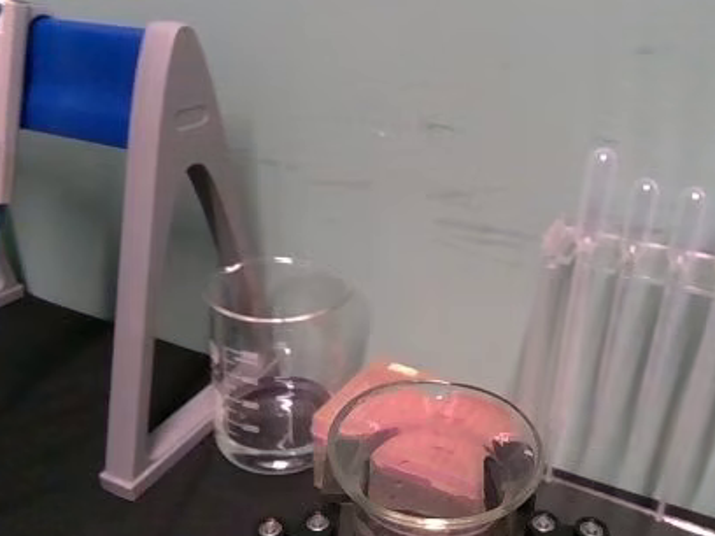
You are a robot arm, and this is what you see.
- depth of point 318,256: 0.494 metres
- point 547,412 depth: 0.447 metres
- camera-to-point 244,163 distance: 0.497 metres
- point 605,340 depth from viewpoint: 0.411 metres
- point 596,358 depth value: 0.419 metres
